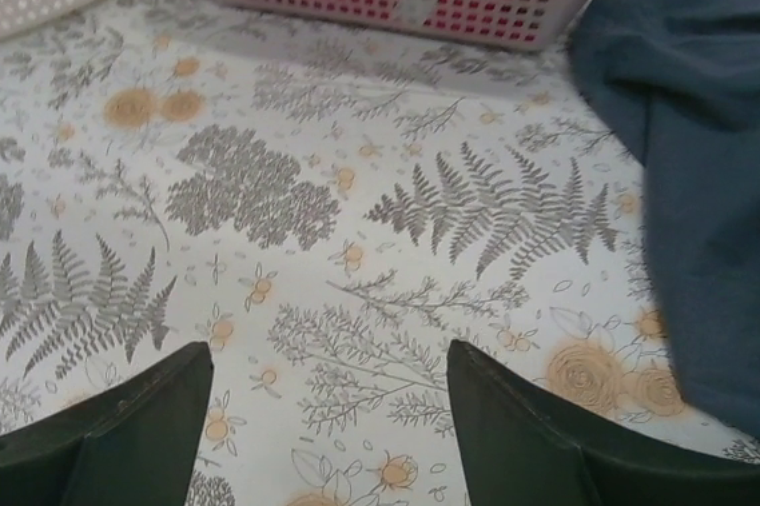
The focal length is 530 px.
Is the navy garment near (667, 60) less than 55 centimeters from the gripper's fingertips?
yes

